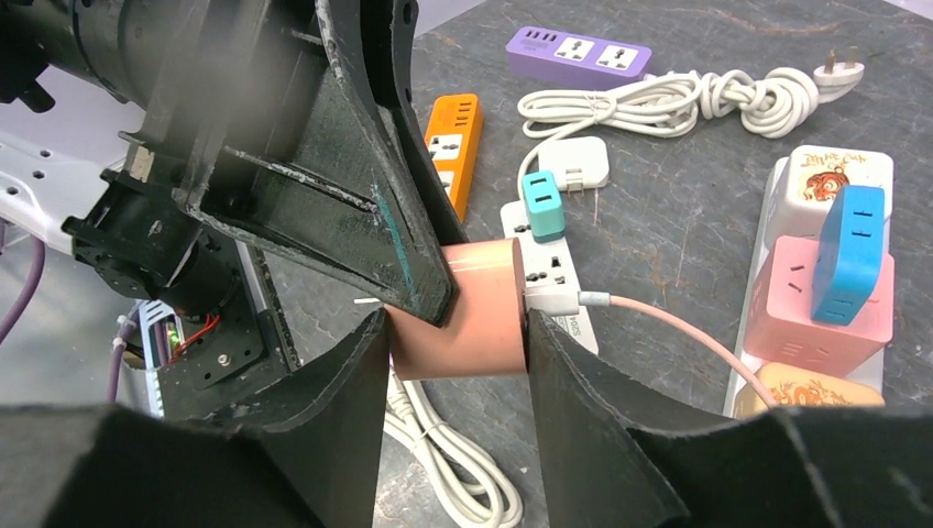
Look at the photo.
> In a horizontally flipped copy of this image, which side of the pink charger plug at (821, 347) would the white power strip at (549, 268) be on, left or right?
A: left B: right
B
> Looking through the camera, which side of the white power strip does the pink charger plug at (821, 347) sit on, left or right?
A: right B: left
A
> If the screen darkens row by row starting at the top, which of the teal plug at (539, 186) or the white power strip goes dark first?
A: the white power strip B: the teal plug
B
